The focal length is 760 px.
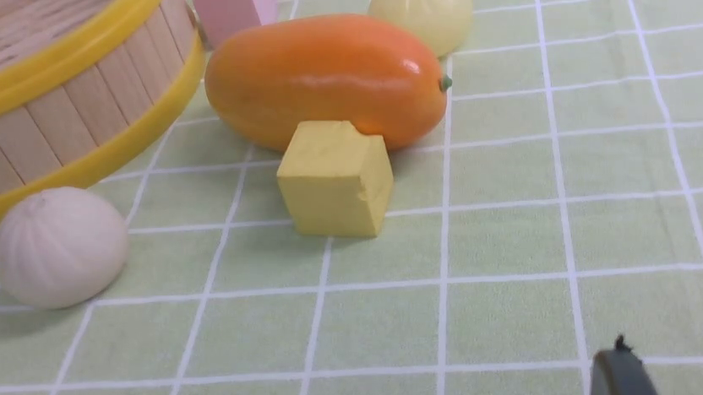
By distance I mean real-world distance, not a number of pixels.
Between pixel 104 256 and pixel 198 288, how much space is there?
0.126 ft

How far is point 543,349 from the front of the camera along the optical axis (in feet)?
0.831

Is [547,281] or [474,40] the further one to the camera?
[474,40]

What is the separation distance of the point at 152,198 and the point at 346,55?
11.5 centimetres

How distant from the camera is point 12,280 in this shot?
304 millimetres

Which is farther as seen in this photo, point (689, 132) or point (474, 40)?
point (474, 40)

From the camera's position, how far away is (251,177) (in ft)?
1.169

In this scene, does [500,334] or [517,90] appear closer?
[500,334]

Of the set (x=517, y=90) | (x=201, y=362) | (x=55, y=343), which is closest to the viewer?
(x=201, y=362)

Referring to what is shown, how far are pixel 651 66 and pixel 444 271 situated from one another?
0.501ft

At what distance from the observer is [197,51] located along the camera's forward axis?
0.429m

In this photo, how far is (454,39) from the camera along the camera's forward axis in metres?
0.387

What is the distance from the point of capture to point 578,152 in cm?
32.0

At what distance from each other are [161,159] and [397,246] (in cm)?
14.0

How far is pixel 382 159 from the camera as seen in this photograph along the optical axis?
1.033 feet

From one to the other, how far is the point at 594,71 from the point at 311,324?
7.26 inches

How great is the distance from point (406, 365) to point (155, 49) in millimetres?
213

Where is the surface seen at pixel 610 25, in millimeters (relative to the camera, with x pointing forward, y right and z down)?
(384, 131, -87)

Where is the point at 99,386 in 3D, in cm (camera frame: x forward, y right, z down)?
(28.5, -9.2, 6.9)

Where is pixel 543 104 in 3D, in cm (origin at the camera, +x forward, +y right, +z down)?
(35.0, 8.9, -4.3)

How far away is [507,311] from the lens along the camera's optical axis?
268mm

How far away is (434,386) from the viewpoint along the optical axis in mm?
252

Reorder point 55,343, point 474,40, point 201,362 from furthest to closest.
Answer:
1. point 474,40
2. point 55,343
3. point 201,362
